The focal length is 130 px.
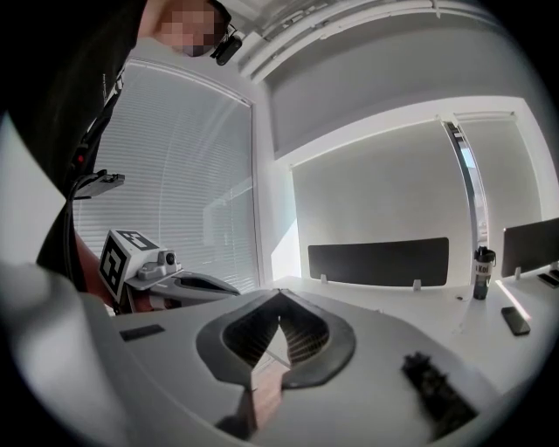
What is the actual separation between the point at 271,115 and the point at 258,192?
95.5 centimetres

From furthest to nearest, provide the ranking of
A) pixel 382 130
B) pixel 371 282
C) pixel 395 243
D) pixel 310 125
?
pixel 310 125 > pixel 382 130 > pixel 371 282 > pixel 395 243

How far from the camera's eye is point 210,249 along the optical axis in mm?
669

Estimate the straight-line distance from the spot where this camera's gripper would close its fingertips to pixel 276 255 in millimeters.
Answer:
909

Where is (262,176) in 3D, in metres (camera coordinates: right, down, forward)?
(-0.138, -0.361, 0.995)

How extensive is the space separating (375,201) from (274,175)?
0.799 meters

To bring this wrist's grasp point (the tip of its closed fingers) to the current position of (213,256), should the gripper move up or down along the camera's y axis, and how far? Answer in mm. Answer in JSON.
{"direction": "down", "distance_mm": 134}

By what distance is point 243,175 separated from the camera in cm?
87.7

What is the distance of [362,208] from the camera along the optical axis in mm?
794

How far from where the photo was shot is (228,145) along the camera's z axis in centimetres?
81.5

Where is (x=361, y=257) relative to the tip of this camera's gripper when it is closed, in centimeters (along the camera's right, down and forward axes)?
(44.4, 13.3, 52.6)

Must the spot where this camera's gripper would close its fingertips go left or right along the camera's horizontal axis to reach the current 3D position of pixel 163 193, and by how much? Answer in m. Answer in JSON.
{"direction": "left", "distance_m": 0.576}

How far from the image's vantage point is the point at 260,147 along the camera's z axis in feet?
3.347

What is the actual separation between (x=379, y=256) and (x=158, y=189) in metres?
1.163

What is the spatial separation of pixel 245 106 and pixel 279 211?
1.038 meters

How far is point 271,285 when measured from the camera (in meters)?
0.845

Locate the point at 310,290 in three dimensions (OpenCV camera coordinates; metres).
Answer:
(0.179, 0.397, 0.714)

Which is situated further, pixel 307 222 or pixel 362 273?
pixel 307 222

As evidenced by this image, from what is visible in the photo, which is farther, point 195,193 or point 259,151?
point 259,151

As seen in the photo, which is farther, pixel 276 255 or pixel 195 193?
pixel 276 255

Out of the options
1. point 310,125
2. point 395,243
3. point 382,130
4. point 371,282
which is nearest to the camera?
point 395,243

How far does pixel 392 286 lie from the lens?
0.512m

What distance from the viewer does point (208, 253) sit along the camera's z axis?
2.162 ft

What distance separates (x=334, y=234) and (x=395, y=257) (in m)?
0.451

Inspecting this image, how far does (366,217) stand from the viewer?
77.5cm

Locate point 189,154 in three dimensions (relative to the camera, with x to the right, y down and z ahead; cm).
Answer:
(-52.7, -39.4, 62.5)

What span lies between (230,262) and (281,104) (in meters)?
1.586
